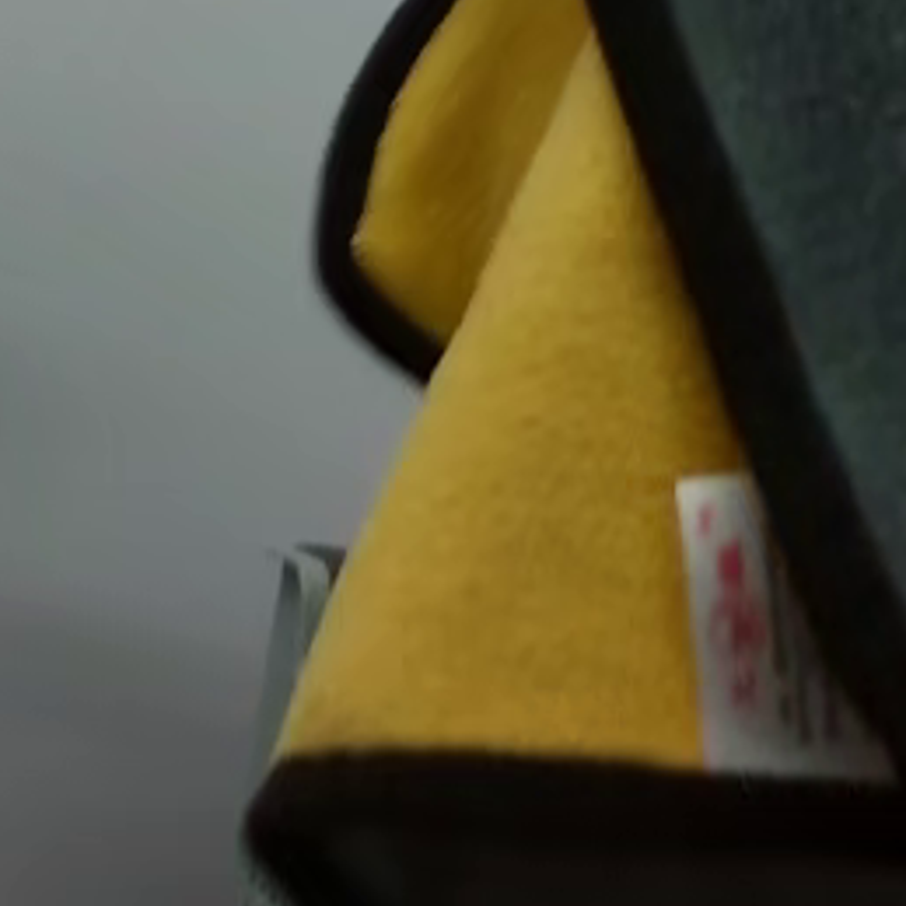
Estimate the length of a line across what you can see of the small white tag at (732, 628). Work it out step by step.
Physical span ~ 2.6 cm
Edges: (679, 518), (804, 776)
Apparent span = sqrt((804 - 679)**2 + (776 - 518)**2) = 287 px
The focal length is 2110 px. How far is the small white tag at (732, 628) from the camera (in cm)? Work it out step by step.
Depth = focal length * physical span / apparent span = 2110 * 2.6 / 287 = 19.1 cm
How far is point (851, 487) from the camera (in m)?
0.19
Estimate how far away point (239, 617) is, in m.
0.78
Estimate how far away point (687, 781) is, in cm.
19.6
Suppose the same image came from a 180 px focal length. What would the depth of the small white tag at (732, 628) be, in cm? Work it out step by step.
Depth = focal length * physical span / apparent span = 180 * 2.6 / 287 = 1.6 cm
